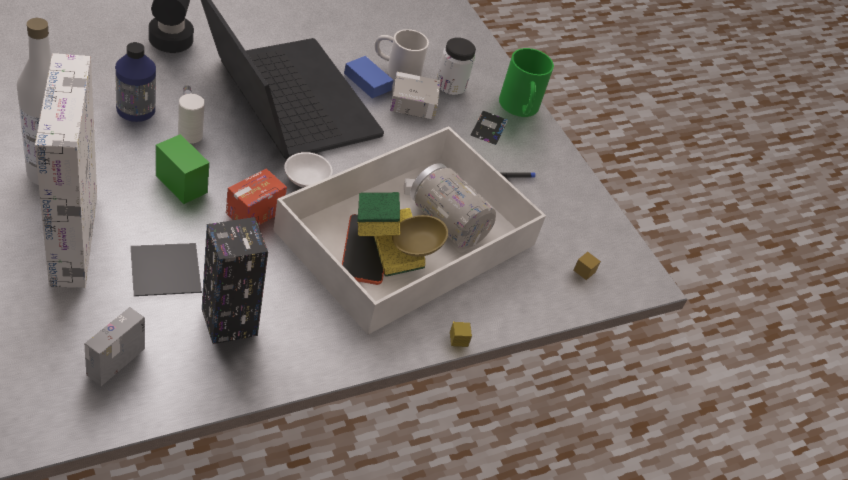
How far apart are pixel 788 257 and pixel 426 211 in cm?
181.7

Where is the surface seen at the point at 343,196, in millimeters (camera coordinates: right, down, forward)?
(-141, -76, 1848)

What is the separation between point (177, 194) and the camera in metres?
1.785

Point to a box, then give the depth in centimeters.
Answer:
(115, 346), 148.6 centimeters

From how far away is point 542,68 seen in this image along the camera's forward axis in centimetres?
211.4

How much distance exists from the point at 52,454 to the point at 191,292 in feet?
1.108

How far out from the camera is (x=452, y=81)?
6.863 feet

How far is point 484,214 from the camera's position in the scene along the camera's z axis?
1780 millimetres

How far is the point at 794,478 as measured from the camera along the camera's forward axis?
2687 mm

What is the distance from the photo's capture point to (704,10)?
4152 millimetres

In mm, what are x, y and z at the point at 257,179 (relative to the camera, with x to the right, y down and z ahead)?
(-278, -101, 1769)

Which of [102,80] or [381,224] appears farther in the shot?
[102,80]

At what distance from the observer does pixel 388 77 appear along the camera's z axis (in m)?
2.078

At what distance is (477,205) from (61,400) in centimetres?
72.6

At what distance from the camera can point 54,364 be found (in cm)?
152.3

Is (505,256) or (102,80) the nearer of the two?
(505,256)

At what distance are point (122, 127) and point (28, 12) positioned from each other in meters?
0.371

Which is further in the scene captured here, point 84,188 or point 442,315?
point 442,315
